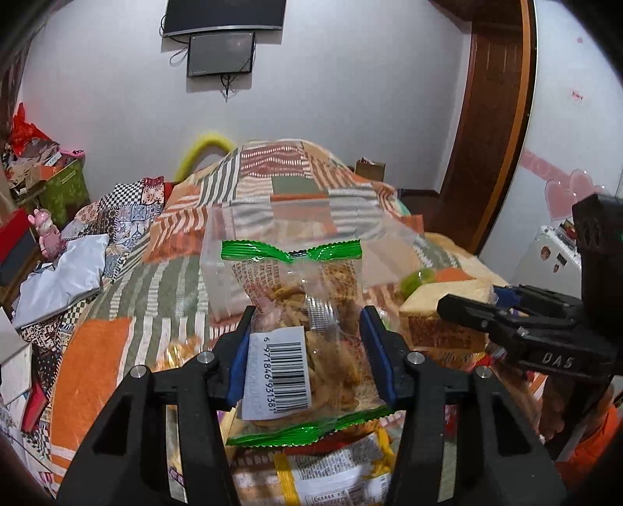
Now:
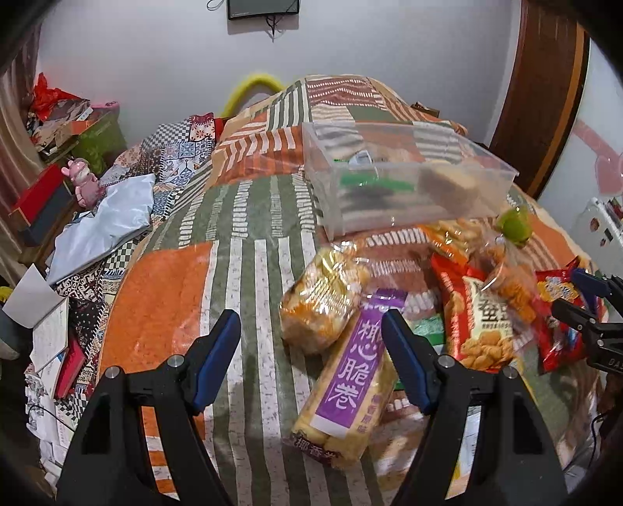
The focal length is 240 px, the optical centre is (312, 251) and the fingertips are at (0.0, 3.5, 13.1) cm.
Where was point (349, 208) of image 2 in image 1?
[238, 291]
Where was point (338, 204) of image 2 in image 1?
[229, 288]
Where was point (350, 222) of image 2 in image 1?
[237, 303]
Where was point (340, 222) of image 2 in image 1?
[227, 305]
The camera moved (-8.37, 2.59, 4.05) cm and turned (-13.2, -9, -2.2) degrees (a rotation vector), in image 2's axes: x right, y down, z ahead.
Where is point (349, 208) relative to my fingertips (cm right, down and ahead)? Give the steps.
In image 1: (238, 291)
Lens distortion: too large to triangulate
Depth by eye: about 21.2 cm
Right of the camera = (x - centre x) * depth / focal length = (349 - 312) * 21.2 / 240 = 3.3 cm
Down from the camera = (y - centre y) * depth / focal length = (208 - 251) * 21.2 / 240 = -3.8 cm
Offset = (right, down, depth) - fingertips = (3.3, -3.8, 21.2) - (0.0, 3.5, 13.1) = (3.3, -7.3, 8.1) cm
If I closed now, would that point be between the fingertips? no
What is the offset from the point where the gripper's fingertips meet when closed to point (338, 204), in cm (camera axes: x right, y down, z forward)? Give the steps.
In image 1: (229, 288)
Lens distortion: too large to triangulate
Depth by eye: about 20.6 cm
Right of the camera = (x - centre x) * depth / focal length = (338 - 312) * 20.6 / 240 = 2.2 cm
Down from the camera = (y - centre y) * depth / focal length = (204 - 251) * 20.6 / 240 = -4.0 cm
Offset = (right, down, depth) - fingertips = (2.2, -4.0, 20.6) - (0.0, 3.5, 13.1) = (2.2, -7.5, 7.5) cm
If I closed now, would that point be between the fingertips? no
